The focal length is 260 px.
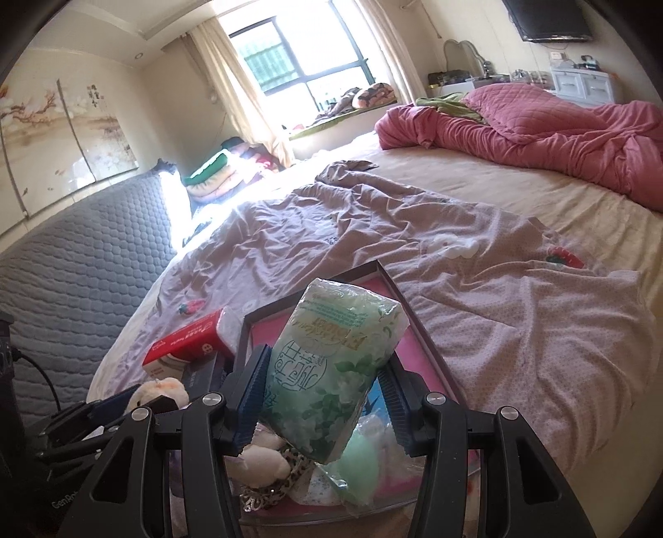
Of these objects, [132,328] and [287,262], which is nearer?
[287,262]

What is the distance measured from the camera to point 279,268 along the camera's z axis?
1.809 feet

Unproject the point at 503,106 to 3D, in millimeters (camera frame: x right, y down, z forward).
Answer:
(606, -607, 556)

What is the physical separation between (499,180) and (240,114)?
8.551 feet

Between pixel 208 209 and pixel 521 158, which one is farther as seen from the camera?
pixel 208 209

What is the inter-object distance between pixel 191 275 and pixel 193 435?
78.7cm

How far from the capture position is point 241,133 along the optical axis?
2277mm

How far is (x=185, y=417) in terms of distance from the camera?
0.210 ft

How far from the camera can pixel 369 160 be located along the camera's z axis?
1.01 metres

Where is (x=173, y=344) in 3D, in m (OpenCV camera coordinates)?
(-0.229, 0.091, 0.328)

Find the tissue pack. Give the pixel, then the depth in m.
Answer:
[335, 373], 0.094 m

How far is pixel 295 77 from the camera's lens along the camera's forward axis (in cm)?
263.1

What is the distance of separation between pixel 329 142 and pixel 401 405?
304.3cm

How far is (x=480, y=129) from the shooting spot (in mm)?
598

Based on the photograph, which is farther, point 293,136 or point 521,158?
point 293,136

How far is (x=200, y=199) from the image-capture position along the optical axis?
1.75 meters

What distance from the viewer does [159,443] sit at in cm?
5.9

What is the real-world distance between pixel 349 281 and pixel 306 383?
28.8 centimetres
